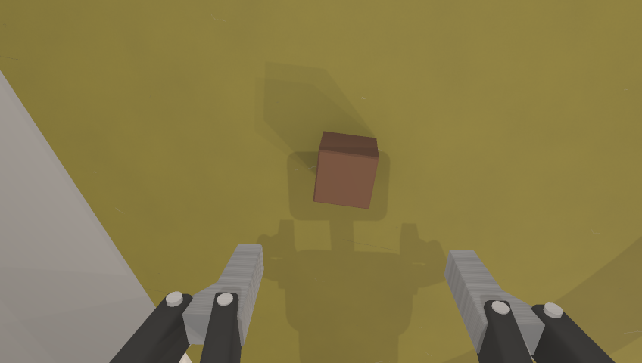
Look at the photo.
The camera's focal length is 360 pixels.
The block at (346, 169) appears at a camera distance of 7.6 inches.
The nearer to the camera, of point (592, 42) and point (465, 354), is point (592, 42).
Judging by eye, point (412, 46) is 7.6 inches from the camera.
Of point (375, 200) and point (344, 47), the one sitting further away is point (375, 200).
